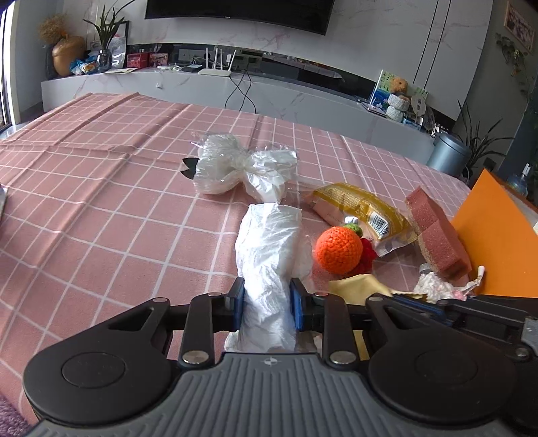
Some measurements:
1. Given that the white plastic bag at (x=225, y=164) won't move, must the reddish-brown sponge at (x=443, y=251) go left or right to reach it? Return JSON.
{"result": "left"}
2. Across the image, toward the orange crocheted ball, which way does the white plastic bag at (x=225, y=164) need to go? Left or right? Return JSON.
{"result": "right"}
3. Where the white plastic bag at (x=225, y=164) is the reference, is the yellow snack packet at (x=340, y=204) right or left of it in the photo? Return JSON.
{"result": "right"}
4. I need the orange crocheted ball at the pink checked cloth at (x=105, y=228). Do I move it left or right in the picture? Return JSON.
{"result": "left"}
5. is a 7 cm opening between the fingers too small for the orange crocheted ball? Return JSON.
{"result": false}
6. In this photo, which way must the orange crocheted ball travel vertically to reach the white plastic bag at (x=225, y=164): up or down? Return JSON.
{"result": "up"}
